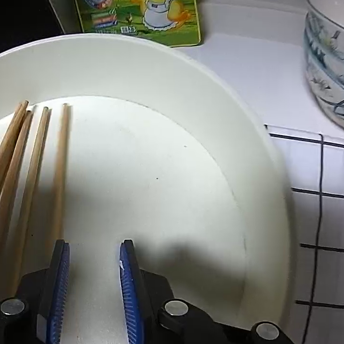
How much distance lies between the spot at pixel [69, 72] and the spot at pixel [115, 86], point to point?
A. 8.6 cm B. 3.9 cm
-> B
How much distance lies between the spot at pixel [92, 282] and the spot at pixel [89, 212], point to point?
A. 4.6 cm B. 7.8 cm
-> A
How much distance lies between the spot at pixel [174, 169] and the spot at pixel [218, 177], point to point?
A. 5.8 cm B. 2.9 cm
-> B
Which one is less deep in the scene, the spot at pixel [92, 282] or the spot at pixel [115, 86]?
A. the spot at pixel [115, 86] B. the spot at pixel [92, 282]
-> B
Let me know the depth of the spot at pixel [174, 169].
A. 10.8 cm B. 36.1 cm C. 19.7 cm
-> C
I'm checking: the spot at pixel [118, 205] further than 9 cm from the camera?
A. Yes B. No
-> A
